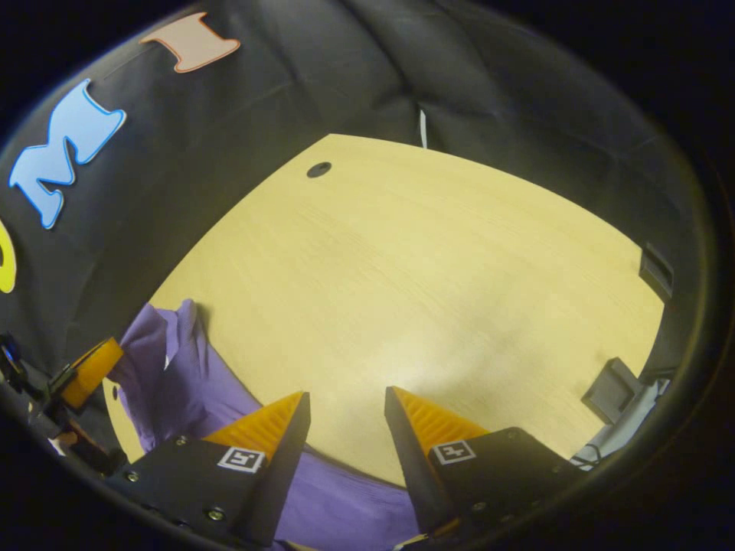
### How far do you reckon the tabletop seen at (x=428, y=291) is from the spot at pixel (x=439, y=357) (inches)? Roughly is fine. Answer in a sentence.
The distance is about 3 in.

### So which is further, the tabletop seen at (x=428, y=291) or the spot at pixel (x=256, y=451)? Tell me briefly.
The tabletop seen at (x=428, y=291), I'd say.

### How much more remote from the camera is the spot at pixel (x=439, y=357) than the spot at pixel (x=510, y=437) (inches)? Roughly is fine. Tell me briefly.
Around 6 in, I think.

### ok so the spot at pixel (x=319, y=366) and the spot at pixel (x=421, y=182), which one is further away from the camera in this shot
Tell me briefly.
Farther: the spot at pixel (x=421, y=182)

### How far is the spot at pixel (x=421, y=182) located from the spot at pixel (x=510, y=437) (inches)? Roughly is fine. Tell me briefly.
Approximately 15 in.

